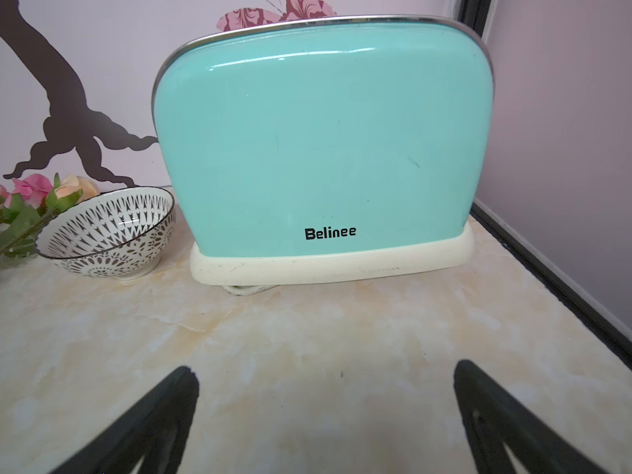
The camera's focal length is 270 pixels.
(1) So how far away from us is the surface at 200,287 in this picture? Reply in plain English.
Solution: The camera is separated from the surface at 200,287 by 27.4 cm.
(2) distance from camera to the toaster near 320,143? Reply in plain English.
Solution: In camera coordinates, the toaster near 320,143 has a depth of 18.1 cm.
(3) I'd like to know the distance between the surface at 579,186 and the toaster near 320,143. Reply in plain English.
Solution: Measured point to point, the surface at 579,186 and the toaster near 320,143 are 30.0 cm apart.
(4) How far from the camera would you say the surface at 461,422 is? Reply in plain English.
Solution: The surface at 461,422 sits 17.4 cm from the camera.
